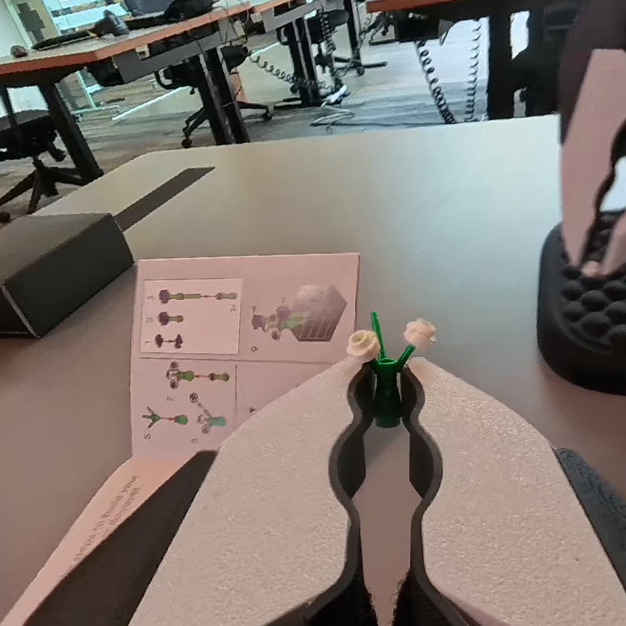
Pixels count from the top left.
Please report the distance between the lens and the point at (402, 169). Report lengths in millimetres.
579
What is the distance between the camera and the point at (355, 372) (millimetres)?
116
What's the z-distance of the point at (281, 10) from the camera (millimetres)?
3592
